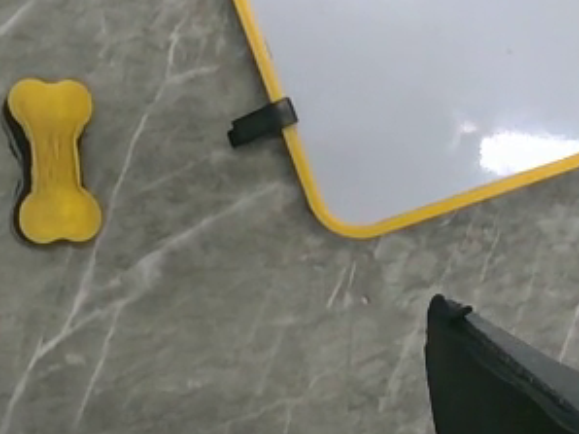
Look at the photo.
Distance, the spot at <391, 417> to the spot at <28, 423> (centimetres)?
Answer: about 19.2 cm
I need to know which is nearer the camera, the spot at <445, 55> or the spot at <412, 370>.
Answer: the spot at <445, 55>
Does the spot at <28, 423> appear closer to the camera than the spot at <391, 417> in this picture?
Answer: yes
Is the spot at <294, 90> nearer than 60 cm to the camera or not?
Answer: yes
